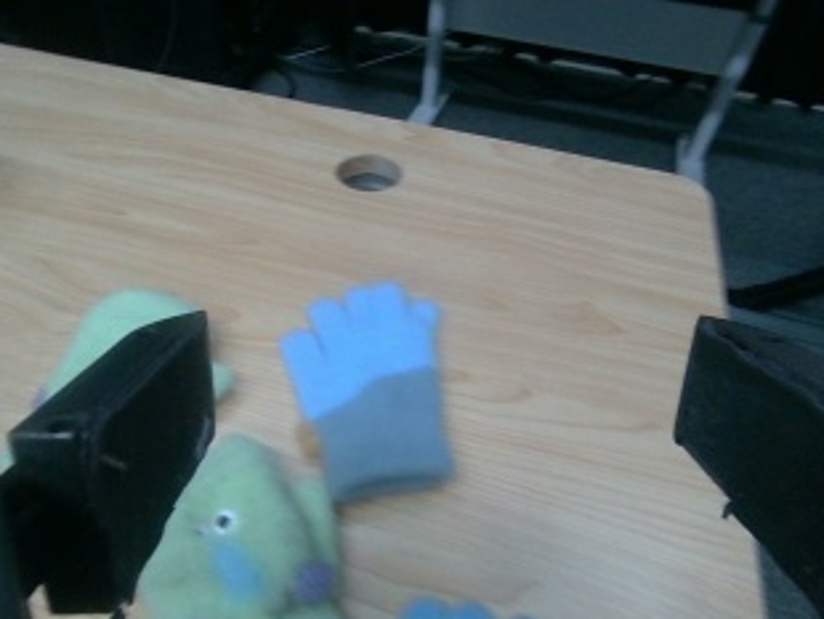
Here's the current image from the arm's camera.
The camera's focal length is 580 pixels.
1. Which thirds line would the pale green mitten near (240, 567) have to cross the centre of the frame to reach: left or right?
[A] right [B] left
A
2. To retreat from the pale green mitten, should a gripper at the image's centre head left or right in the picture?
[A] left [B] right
B
